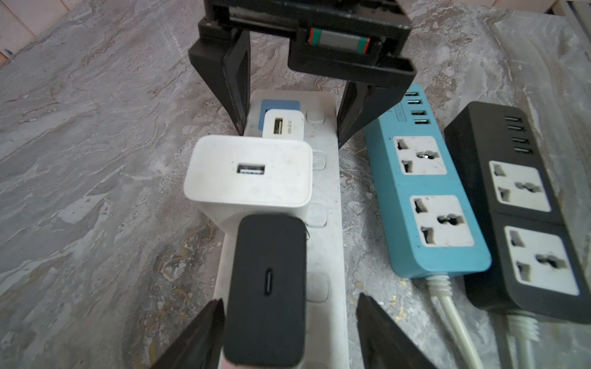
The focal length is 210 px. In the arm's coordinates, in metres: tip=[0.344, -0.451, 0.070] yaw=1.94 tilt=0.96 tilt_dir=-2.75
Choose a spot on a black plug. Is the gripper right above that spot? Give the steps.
Black plug: at (268, 287)
Where the gripper would land: (290, 305)
Gap right in the picture ≈ -0.007 m
Gap up in the picture ≈ 0.005 m
Picture right, in the arm's axes = (cos(yaw), sin(yaw)) = (cos(1.94), sin(1.94)) = (-0.361, 0.933)
Picture up, in the arm's axes = (-sin(yaw), cos(yaw)) = (-0.933, -0.361)
Move = gap right * picture right + gap up * picture up = -0.007 * (-0.361, 0.933) + 0.005 * (-0.933, -0.361) = (-0.002, -0.008) m
Target = tip + move = (0.344, -0.451) + (-0.002, -0.008) = (0.342, -0.459) m
Length of the move = sqrt((-0.002)^2 + (-0.008)^2) = 0.008 m
Lined up (within 0.02 m)? 0.008 < 0.02, so yes
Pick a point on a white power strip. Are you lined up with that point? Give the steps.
White power strip: at (323, 255)
Where the gripper would land: (290, 305)
Gap right in the picture ≈ 0.021 m
Gap up in the picture ≈ 0.025 m
Picture right, in the arm's axes = (cos(yaw), sin(yaw)) = (cos(1.94), sin(1.94)) = (-0.361, 0.933)
Picture up, in the arm's axes = (-sin(yaw), cos(yaw)) = (-0.933, -0.361)
Move = gap right * picture right + gap up * picture up = 0.021 * (-0.361, 0.933) + 0.025 * (-0.933, -0.361) = (-0.031, 0.011) m
Target = tip + move = (0.344, -0.451) + (-0.031, 0.011) = (0.313, -0.440) m
Length of the move = sqrt((-0.031)^2 + 0.011^2) = 0.033 m
Lined up (within 0.02 m)? 0.033 >= 0.02, so no
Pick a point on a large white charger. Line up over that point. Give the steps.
Large white charger: at (249, 172)
Where the gripper would land: (290, 305)
Gap right in the picture ≈ -0.016 m
Gap up in the picture ≈ 0.046 m
Picture right, in the arm's axes = (cos(yaw), sin(yaw)) = (cos(1.94), sin(1.94)) = (-0.361, 0.933)
Picture up, in the arm's axes = (-sin(yaw), cos(yaw)) = (-0.933, -0.361)
Move = gap right * picture right + gap up * picture up = -0.016 * (-0.361, 0.933) + 0.046 * (-0.933, -0.361) = (-0.037, -0.032) m
Target = tip + move = (0.344, -0.451) + (-0.037, -0.032) = (0.307, -0.483) m
Length of the move = sqrt((-0.037)^2 + (-0.032)^2) = 0.049 m
Lined up before moving (within 0.02 m)? 0.049 >= 0.02, so no
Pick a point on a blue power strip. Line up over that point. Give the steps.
Blue power strip: at (425, 192)
Where the gripper would land: (290, 305)
Gap right in the picture ≈ 0.096 m
Gap up in the picture ≈ 0.067 m
Picture right, in the arm's axes = (cos(yaw), sin(yaw)) = (cos(1.94), sin(1.94)) = (-0.361, 0.933)
Picture up, in the arm's axes = (-sin(yaw), cos(yaw)) = (-0.933, -0.361)
Move = gap right * picture right + gap up * picture up = 0.096 * (-0.361, 0.933) + 0.067 * (-0.933, -0.361) = (-0.097, 0.065) m
Target = tip + move = (0.344, -0.451) + (-0.097, 0.065) = (0.247, -0.386) m
Length of the move = sqrt((-0.097)^2 + 0.065^2) = 0.117 m
Lined up before moving (within 0.02 m)? 0.117 >= 0.02, so no
